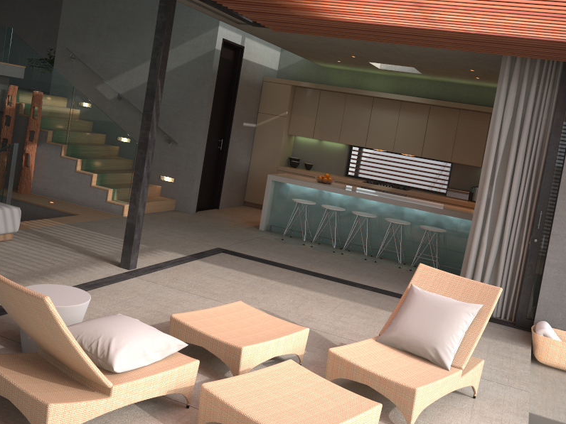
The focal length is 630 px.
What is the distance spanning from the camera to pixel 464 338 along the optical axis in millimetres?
4621

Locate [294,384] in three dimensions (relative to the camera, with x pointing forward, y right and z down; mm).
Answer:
(3795, 65, 1010)

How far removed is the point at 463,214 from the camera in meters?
8.87

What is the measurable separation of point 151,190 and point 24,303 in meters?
7.49

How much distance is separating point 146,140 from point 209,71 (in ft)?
13.7

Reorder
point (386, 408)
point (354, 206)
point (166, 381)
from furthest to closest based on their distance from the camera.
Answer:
1. point (354, 206)
2. point (386, 408)
3. point (166, 381)

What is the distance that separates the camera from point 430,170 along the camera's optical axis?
11763 mm

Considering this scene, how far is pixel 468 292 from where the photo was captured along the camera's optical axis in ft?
15.9

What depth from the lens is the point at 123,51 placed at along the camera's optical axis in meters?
10.8

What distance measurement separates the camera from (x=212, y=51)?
1016 centimetres

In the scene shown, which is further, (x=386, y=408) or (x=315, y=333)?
(x=315, y=333)

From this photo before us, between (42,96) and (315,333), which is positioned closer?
(315,333)

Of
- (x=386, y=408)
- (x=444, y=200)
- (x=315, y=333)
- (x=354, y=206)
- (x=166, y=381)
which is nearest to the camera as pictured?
(x=166, y=381)

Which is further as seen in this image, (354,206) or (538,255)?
(354,206)

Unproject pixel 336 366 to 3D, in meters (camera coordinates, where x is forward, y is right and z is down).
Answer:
(4.38, 0.37, 1.05)

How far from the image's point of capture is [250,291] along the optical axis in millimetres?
6582

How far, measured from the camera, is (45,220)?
8.19 m

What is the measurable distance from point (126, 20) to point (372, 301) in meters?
6.84

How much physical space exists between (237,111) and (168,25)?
202 inches

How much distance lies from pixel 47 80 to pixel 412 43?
619cm

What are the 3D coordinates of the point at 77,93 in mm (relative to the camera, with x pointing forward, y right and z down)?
(9622, -3196, -1841)

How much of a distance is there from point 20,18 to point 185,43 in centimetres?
696

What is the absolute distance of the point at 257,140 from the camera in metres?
12.2
